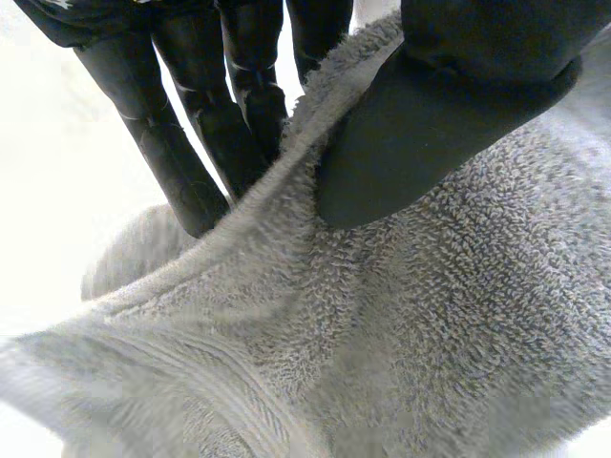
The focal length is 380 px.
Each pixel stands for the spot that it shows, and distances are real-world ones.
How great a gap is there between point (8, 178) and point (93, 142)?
0.458 feet

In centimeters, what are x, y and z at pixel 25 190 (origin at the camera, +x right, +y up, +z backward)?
(-47.1, 7.0, -62.1)

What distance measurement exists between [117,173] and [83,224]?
0.094 metres

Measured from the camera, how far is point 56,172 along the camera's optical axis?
2.089 feet

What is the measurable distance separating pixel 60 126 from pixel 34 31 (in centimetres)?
13.7

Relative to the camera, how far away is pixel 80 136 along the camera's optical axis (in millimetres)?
636

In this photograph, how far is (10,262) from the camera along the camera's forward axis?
1.912 ft

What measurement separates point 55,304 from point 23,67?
360 mm

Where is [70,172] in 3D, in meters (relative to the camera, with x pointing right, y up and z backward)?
(-0.411, 0.104, -0.646)

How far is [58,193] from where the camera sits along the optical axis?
24.42 inches

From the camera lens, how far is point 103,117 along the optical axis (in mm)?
644

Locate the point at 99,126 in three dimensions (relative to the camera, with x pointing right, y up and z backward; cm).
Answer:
(-35.9, 18.4, -64.6)

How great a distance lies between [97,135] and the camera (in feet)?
2.131

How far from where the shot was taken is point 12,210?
0.623 m

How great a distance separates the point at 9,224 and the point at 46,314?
9.98 inches

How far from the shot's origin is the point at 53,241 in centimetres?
55.9

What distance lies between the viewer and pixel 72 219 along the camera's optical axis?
22.41 inches
